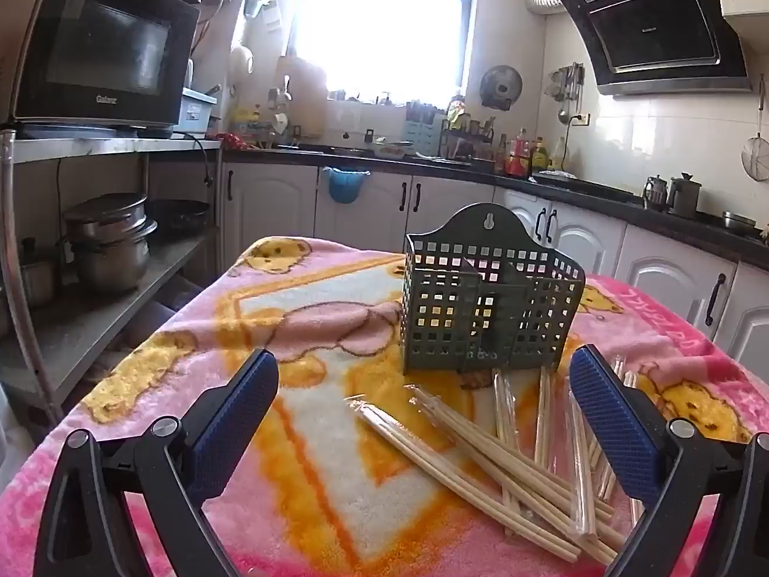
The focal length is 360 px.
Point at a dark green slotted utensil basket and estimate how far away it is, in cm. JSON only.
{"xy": [486, 302], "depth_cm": 34.4}
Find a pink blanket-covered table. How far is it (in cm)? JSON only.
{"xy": [315, 468], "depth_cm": 20.3}
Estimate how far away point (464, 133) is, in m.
2.017
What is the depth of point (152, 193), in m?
1.236
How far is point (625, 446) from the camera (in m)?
0.068
